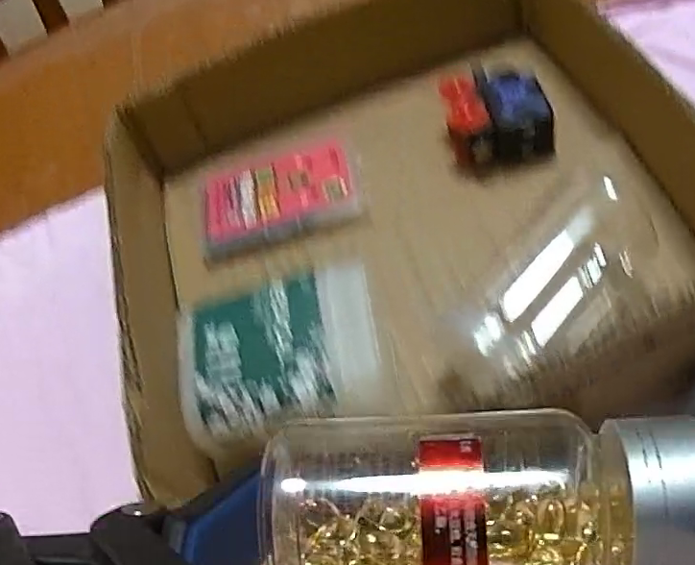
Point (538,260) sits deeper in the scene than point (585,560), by 0.158 metres.
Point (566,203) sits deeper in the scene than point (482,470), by 0.185 metres.
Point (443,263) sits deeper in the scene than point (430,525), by 0.213 metres.
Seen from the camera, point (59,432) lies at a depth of 0.349 metres.
